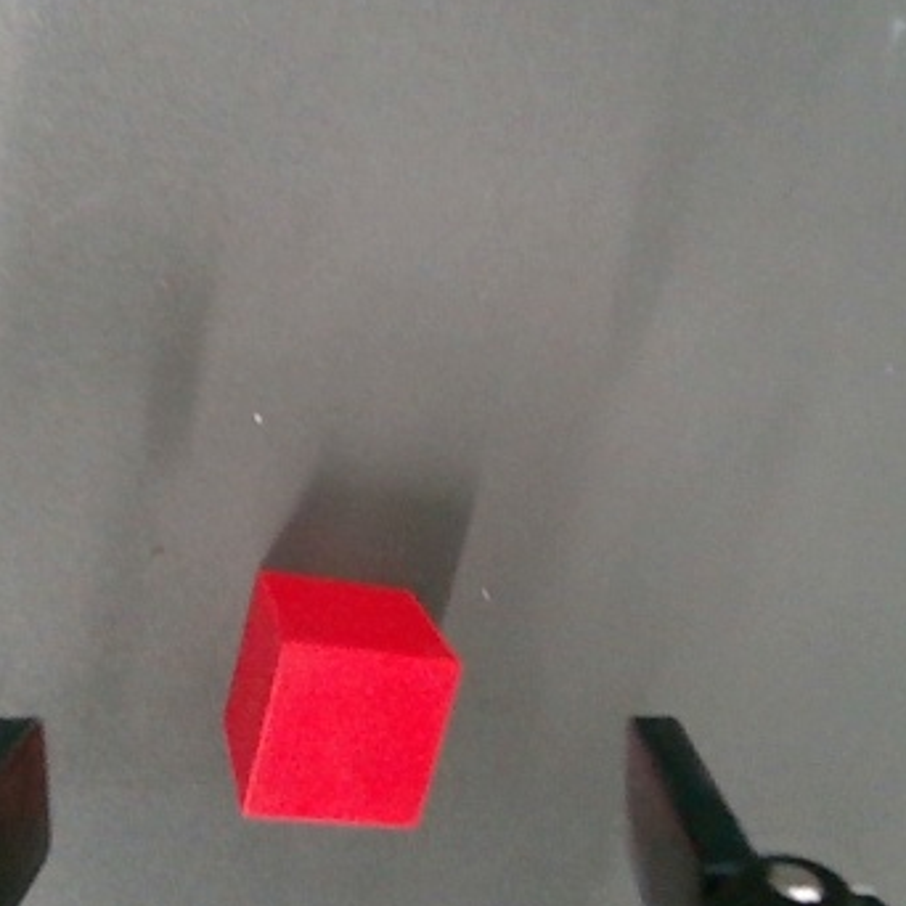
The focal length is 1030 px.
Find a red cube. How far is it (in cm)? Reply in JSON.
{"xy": [343, 684], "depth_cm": 17.7}
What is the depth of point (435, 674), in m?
0.181
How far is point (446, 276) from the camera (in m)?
0.211
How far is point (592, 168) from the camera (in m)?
0.214
